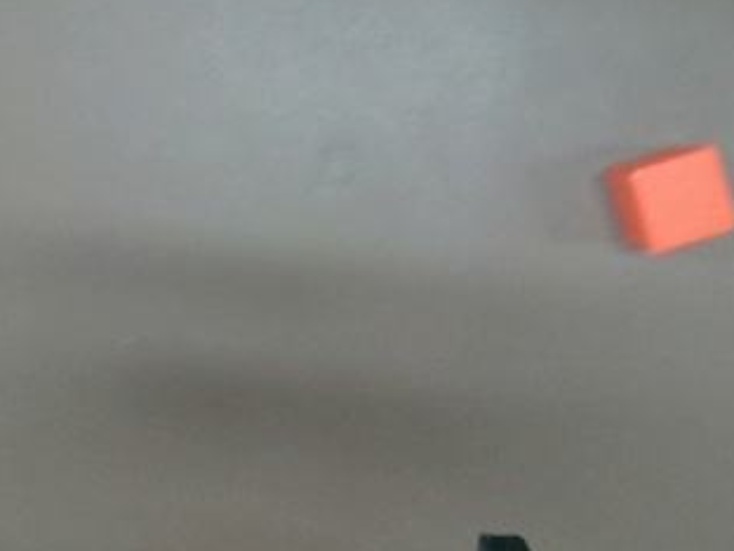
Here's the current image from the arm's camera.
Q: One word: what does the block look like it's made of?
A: Foam
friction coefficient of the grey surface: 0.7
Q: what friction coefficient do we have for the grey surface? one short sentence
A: The grey surface's friction coefficient is 0.7.
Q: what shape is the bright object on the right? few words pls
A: Cube with slightly rounded edges
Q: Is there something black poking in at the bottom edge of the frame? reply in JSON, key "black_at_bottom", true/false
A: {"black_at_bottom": true}
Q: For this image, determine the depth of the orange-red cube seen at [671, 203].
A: 53.2 centimeters
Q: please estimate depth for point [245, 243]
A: 57.2 centimeters
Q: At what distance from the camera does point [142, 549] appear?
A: 60.3 centimeters
